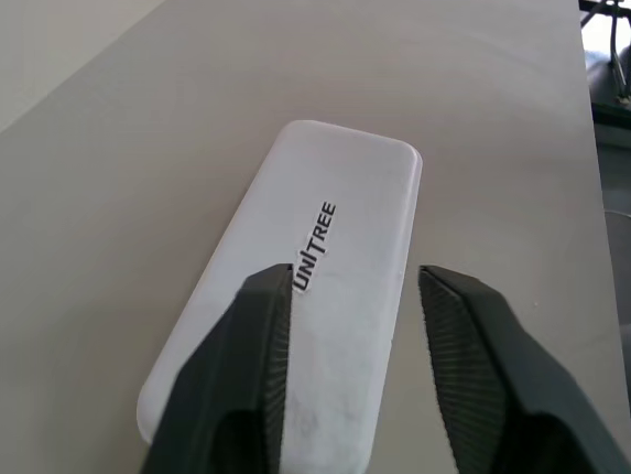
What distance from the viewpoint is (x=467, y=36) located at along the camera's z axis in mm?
381

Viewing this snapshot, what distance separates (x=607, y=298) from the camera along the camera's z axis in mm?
219

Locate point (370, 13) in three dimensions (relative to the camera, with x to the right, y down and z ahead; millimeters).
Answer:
(50, -204, 398)

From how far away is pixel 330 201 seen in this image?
200mm

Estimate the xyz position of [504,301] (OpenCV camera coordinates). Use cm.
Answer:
(3.4, 1.1, 7.6)

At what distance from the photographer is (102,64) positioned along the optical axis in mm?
335

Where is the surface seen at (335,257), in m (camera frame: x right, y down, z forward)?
(0.008, 0.008, 0.174)

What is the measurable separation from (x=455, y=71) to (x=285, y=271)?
313 mm

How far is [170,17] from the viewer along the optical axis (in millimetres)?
383

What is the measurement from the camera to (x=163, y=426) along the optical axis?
0.064 meters

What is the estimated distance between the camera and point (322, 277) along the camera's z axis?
16.6 cm

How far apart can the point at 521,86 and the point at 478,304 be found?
12.70 inches

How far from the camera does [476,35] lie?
38.3 centimetres

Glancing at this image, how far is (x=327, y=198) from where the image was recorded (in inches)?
7.91
